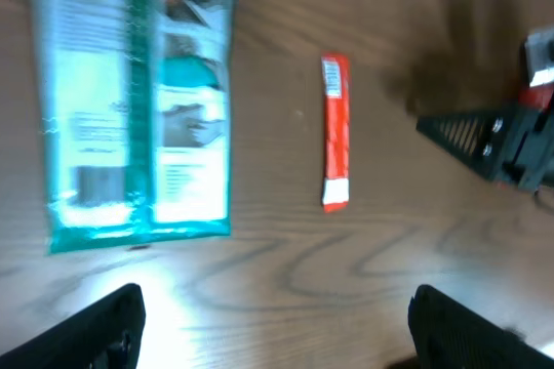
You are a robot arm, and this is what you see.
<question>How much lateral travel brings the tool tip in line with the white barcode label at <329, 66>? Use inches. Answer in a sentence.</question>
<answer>The sideways correction needed to align the end effector with the white barcode label at <329, 66> is 2.1 inches right.</answer>
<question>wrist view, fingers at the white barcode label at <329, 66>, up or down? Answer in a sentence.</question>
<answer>To point right at the white barcode label at <329, 66>, the image-frame shift for the gripper is up.</answer>
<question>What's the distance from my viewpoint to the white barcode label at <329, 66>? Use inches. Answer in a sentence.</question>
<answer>In camera coordinates, the white barcode label at <329, 66> has a depth of 13.0 inches.</answer>
